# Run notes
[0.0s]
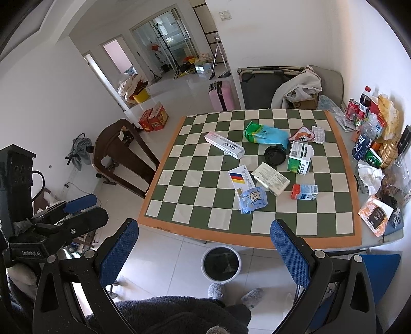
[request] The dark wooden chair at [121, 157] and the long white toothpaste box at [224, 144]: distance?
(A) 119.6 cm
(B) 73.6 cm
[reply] (B)
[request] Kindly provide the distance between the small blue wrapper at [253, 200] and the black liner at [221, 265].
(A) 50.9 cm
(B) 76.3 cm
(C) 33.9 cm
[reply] (B)
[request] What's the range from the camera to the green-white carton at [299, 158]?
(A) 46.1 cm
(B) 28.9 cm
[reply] (A)
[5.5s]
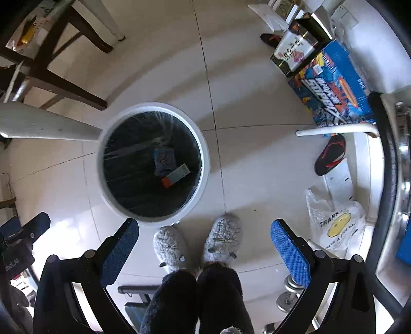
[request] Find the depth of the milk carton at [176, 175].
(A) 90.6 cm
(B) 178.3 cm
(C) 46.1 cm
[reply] (C)
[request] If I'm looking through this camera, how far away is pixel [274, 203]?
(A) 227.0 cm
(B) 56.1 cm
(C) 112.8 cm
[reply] (B)
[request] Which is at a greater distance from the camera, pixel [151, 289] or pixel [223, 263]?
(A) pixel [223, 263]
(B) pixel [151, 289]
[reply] (B)
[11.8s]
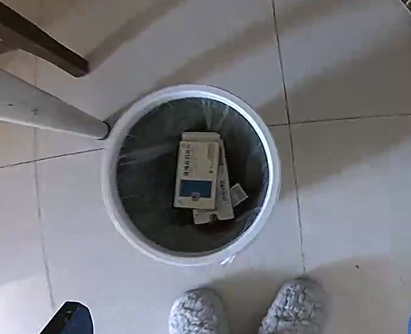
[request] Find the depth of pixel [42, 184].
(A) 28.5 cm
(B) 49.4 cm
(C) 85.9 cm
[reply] (C)
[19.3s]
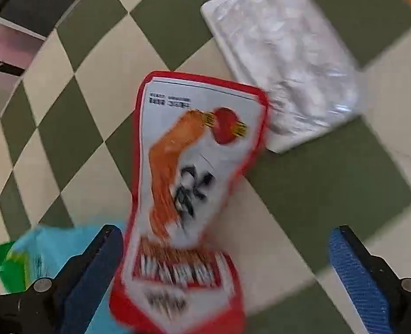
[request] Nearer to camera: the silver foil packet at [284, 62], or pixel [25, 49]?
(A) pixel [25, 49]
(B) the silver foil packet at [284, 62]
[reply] (B)
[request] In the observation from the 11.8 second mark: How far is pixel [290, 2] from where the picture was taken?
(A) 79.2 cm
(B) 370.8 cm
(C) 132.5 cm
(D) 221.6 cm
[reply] (A)
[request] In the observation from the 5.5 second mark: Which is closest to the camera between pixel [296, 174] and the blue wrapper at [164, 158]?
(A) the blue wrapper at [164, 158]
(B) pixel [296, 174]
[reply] (A)
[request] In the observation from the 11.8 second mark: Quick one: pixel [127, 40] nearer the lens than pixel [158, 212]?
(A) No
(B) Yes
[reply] (A)
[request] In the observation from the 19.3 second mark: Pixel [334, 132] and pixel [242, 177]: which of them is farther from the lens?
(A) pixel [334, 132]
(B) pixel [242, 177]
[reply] (B)
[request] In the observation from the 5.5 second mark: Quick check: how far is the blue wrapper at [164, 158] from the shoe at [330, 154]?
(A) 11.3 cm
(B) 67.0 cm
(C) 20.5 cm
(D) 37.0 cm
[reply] (B)
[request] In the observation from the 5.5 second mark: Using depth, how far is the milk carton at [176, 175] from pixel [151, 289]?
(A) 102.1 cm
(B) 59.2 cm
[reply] (B)
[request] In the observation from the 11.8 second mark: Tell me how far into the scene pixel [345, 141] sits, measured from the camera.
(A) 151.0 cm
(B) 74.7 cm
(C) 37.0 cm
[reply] (B)
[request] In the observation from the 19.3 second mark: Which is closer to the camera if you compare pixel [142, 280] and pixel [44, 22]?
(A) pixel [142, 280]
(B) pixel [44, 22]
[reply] (A)
